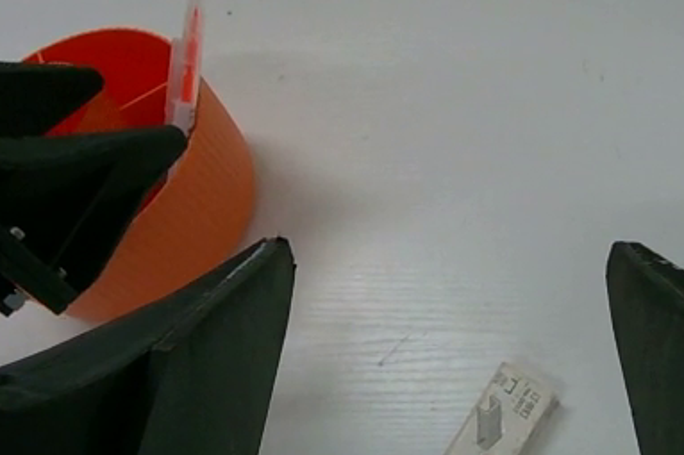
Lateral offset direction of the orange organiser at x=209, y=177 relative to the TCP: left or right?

Left!

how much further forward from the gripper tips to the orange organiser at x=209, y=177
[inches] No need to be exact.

Looks like 6 in.

